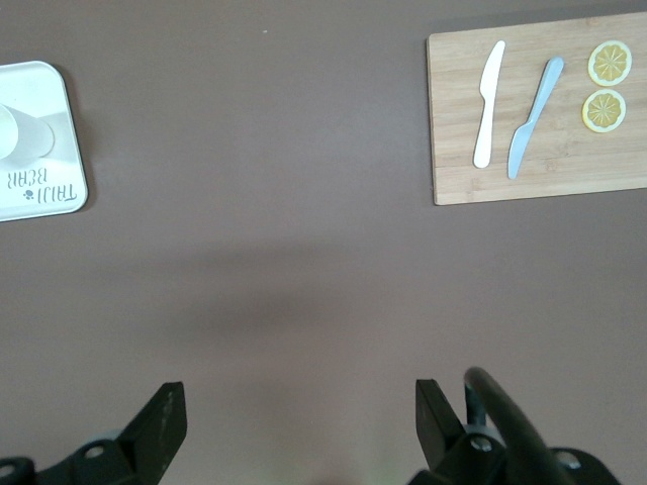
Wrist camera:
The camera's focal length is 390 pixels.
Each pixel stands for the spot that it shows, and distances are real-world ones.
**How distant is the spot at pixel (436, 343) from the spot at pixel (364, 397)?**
Somewhere around 5.8 inches.

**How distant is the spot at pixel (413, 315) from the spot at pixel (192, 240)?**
Somewhere around 14.3 inches.

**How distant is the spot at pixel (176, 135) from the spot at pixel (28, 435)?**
Somewhere around 22.3 inches.

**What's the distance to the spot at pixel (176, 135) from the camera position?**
Roughly 22.9 inches.

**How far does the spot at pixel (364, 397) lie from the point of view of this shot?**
It's about 24.9 inches away.

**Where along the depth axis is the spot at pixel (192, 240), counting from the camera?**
23.7 inches.

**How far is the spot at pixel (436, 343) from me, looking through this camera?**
Estimated at 24.3 inches.

